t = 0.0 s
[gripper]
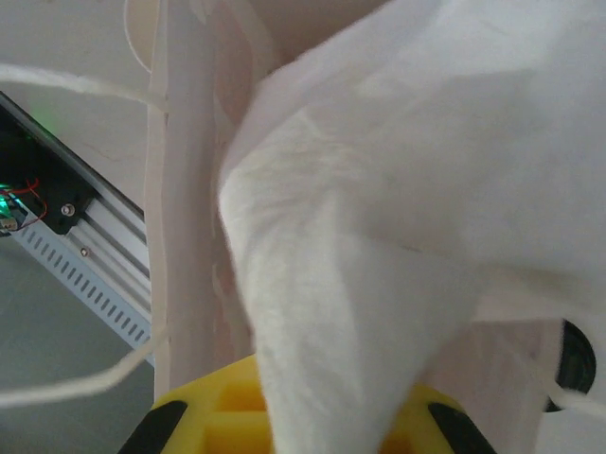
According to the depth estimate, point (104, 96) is 15.6 in from the camera.
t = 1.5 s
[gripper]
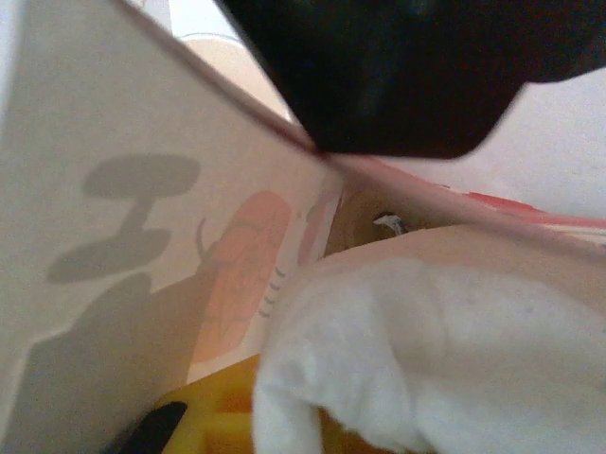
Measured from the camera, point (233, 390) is 2.7 in away.
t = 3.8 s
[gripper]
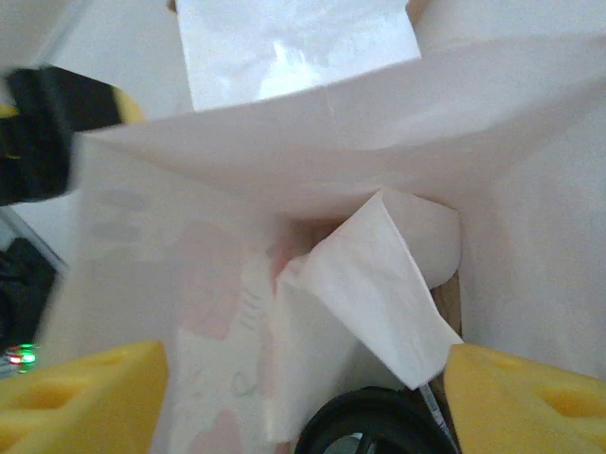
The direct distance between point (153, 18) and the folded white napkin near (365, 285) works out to 16.4 in.
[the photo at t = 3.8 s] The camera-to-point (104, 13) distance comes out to 17.3 in.
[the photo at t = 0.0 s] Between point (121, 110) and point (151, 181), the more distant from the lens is point (121, 110).
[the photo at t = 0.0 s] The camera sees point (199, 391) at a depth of 2.6 in.
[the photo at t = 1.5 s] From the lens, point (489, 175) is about 10.1 in away.
